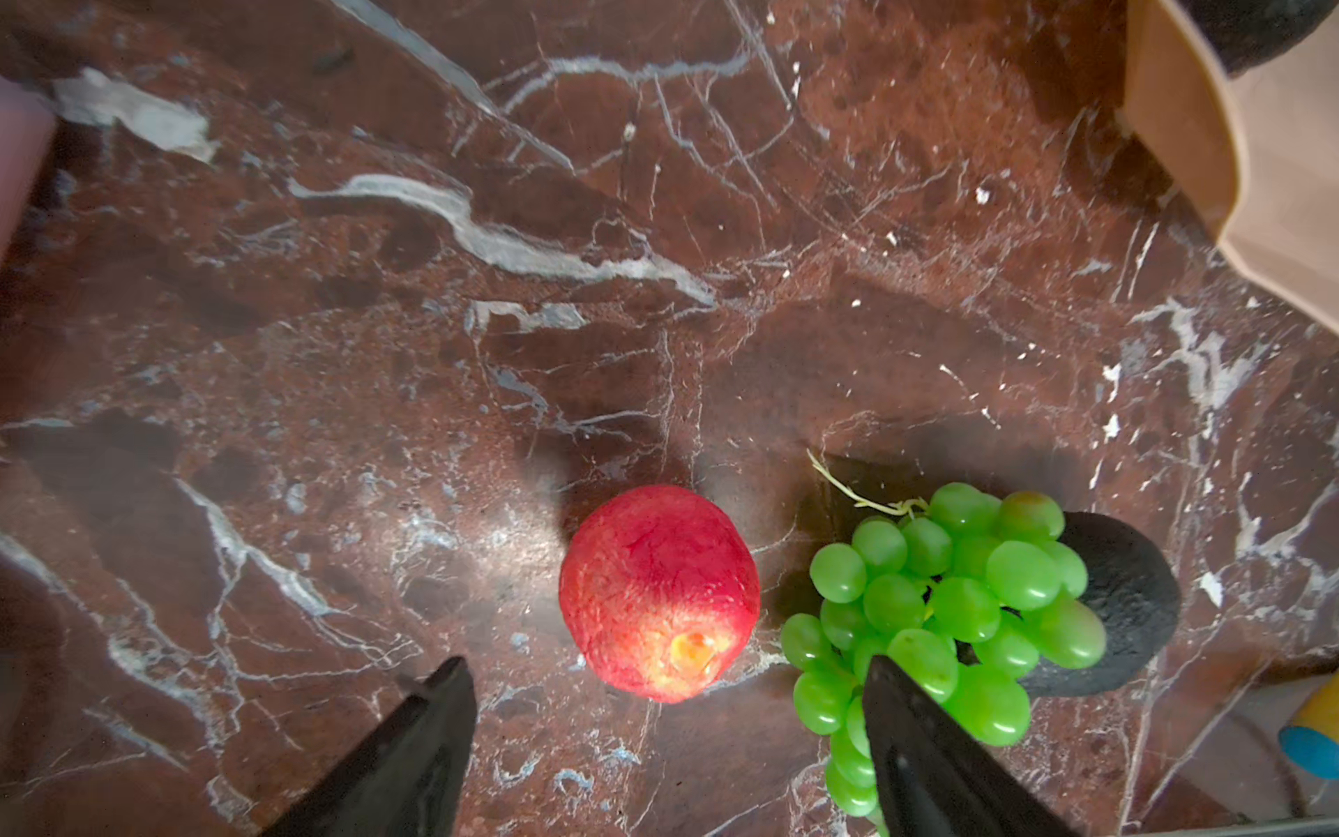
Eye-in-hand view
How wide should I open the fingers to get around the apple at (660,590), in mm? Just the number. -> 56
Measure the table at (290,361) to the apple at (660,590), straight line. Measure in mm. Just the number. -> 124
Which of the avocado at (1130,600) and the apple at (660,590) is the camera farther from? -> avocado
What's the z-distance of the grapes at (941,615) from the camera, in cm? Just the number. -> 15.1
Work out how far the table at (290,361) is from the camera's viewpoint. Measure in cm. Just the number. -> 13.7
